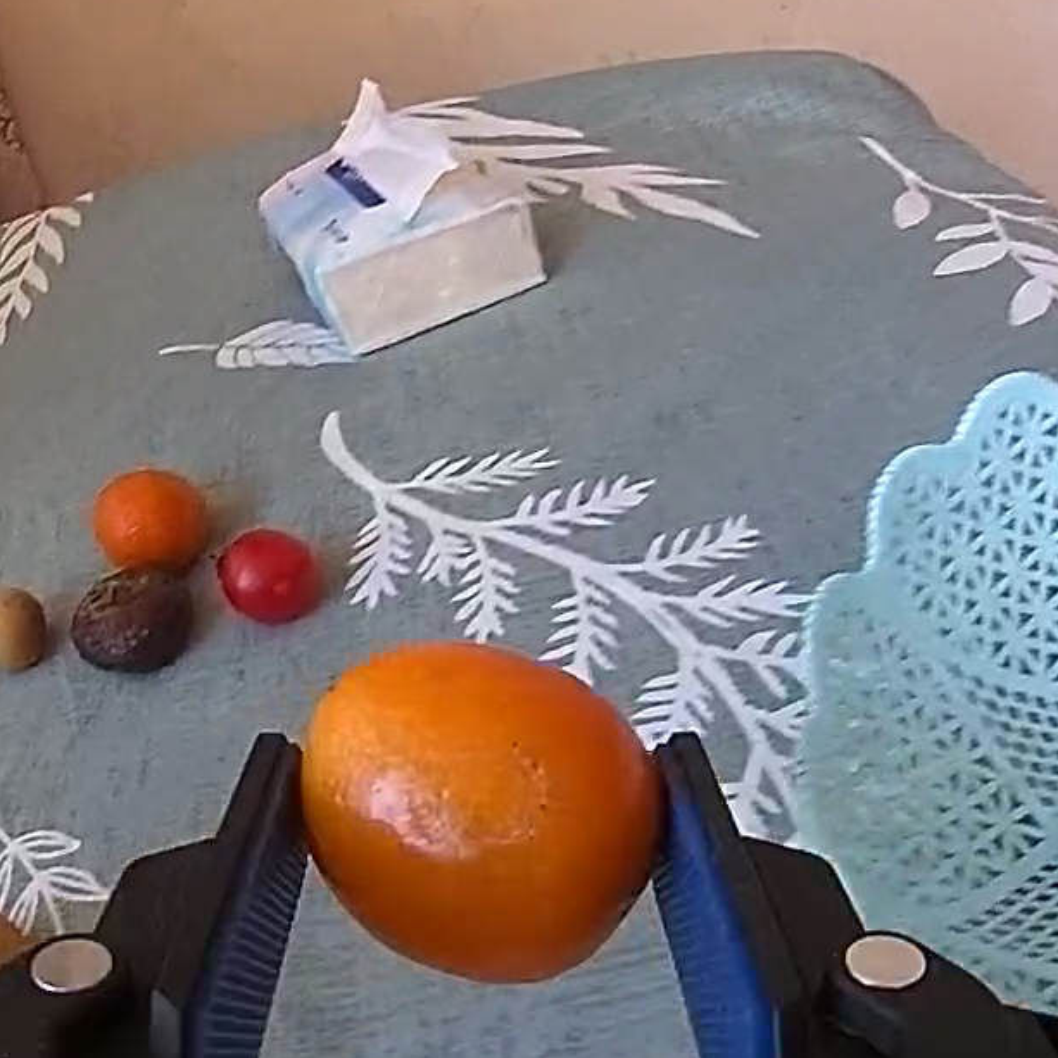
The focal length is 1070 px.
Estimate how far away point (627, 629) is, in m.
0.286
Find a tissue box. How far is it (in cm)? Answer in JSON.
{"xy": [397, 237], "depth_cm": 41.9}
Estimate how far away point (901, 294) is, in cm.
37.9
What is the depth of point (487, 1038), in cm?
19.9
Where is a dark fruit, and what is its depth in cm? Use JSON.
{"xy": [130, 618], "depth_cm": 31.0}
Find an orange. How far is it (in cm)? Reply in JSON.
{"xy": [484, 805], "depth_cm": 10.3}
